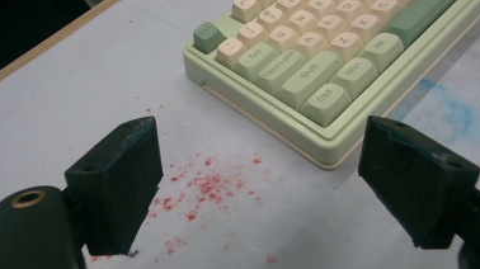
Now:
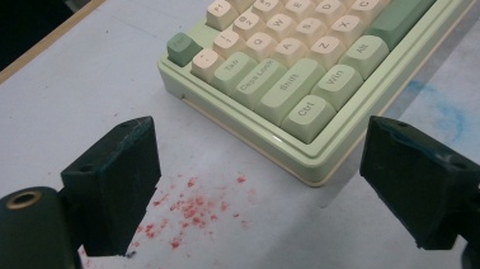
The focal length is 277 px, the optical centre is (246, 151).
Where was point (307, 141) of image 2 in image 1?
[324, 125]
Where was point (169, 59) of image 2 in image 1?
[194, 46]
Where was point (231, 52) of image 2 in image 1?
[255, 42]
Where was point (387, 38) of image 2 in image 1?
[403, 36]
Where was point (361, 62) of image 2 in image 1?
[378, 57]
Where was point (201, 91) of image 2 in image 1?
[224, 77]
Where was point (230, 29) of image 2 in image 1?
[254, 22]
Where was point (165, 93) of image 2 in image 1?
[186, 79]
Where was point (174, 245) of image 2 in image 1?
[190, 217]
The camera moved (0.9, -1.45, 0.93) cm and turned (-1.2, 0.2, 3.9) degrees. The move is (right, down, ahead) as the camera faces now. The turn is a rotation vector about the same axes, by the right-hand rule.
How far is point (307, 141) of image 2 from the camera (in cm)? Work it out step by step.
Same point in image 1: (324, 125)
Lens distortion: small
Corrected for the turn = (324, 125) rotated by (1.2, -0.2, -3.9) degrees = (321, 114)
Shift in y = 114 − 141 = -27 px
Pixels from centre = 114 − 151 = -37 px
Depth = (focal length × move down − pixels from centre × move ahead) ÷ shift = (277 × (-1.45) − (-37) × 0.93) ÷ (-27) = (-401.65 − (-34.41)) ÷ (-27) = -367.24 ÷ (-27) = 13.6 cm
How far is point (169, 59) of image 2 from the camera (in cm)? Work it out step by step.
Same point in image 1: (194, 46)
Lens distortion: small
Corrected for the turn = (194, 46) rotated by (1.2, -0.2, -3.9) degrees = (185, 43)
Shift in x = 185 − 169 = 16 px
Pixels from centre = 185 − 246 = -61 px
Depth = (focal length × move right − pixels from centre × move ahead) ÷ shift = (277 × 0.9 − (-61) × 0.93) ÷ 16 = (249.3 − (-56.73)) ÷ 16 = 306.03 ÷ 16 = 19.1 cm
